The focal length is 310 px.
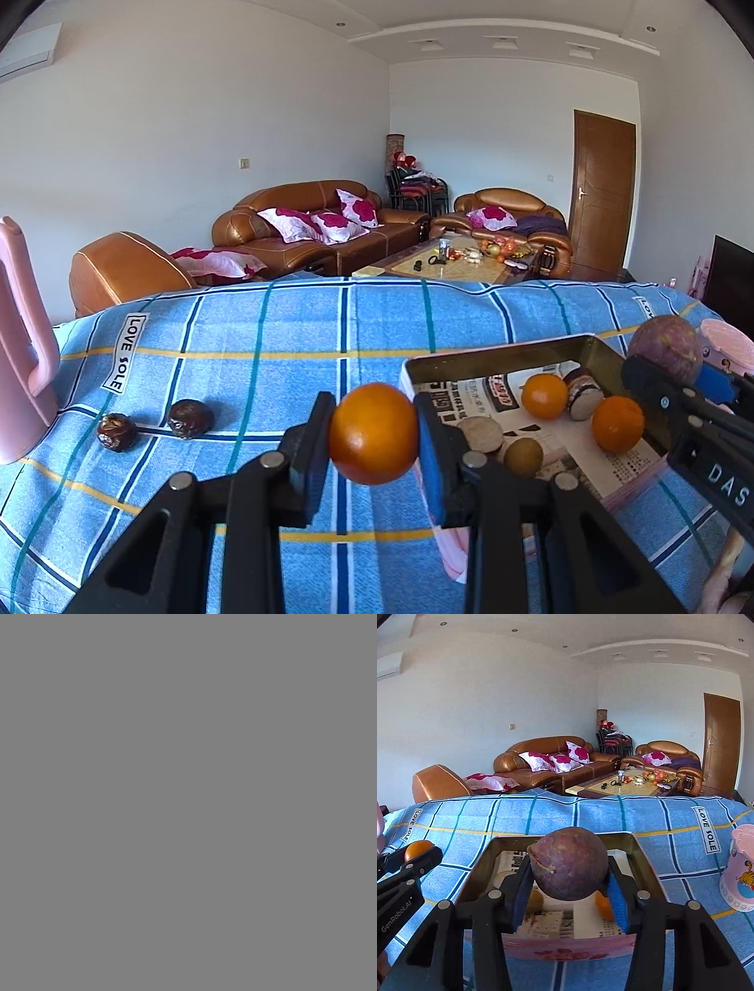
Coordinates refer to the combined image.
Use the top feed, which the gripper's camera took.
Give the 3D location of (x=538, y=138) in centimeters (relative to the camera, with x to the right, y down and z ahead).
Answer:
(210.6, -223.4, 319.9)

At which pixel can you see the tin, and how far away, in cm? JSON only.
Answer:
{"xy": [504, 359], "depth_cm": 24.2}

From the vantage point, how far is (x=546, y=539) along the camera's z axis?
0.050 meters

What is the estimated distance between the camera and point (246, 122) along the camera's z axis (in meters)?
2.167

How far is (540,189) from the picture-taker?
343.7 centimetres

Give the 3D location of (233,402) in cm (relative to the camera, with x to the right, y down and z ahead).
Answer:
(-11.9, 7.8, 22.8)

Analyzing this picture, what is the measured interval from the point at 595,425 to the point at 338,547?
0.199m

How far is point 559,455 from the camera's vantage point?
0.176m

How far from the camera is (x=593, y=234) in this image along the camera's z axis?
329.9cm

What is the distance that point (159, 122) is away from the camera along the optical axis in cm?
150.7

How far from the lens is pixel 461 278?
146.0 centimetres

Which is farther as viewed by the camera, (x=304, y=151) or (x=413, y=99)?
(x=413, y=99)

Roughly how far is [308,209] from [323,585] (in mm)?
2785

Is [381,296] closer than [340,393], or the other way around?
[340,393]

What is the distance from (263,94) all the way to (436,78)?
8.583 ft

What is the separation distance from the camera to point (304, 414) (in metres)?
0.222

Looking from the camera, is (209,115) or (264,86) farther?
(264,86)

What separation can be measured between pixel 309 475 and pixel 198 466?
6.26 inches
